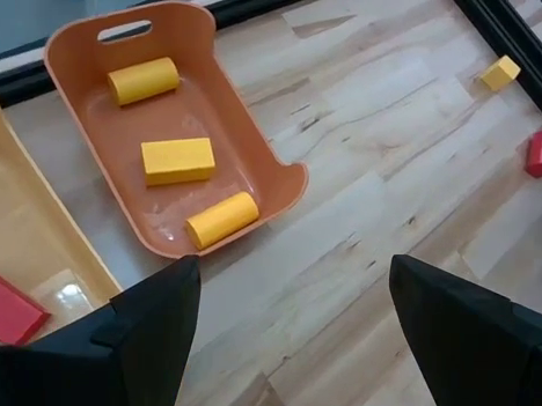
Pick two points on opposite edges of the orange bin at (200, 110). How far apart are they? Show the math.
Physical size ≈ 13.9 cm
Edges: (99, 163), (232, 85)
Size in the image = √((232 − 99)² + (163 − 85)²) = 154 px
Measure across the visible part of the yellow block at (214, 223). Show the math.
Physical size ≈ 6.3 cm
Edges: (189, 236), (255, 203)
Size in the image = √((255 − 189)² + (236 − 203)²) = 74 px
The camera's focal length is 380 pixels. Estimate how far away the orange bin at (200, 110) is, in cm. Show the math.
Distance from the camera = focal length × physical size ÷ size in the image = 380 × 13.9 ÷ 154 = 34.3 cm
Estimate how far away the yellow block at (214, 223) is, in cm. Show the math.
Distance from the camera = focal length × physical size ÷ size in the image = 380 × 6.3 ÷ 74 = 32.4 cm
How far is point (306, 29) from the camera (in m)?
0.46
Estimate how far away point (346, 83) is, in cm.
45.3
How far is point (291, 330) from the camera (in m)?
0.34
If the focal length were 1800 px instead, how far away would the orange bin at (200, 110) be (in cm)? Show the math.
Distance from the camera = focal length × physical size ÷ size in the image = 1800 × 13.9 ÷ 154 = 162.5 cm
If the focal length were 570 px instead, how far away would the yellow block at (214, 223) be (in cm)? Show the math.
Distance from the camera = focal length × physical size ÷ size in the image = 570 × 6.3 ÷ 74 = 48.5 cm
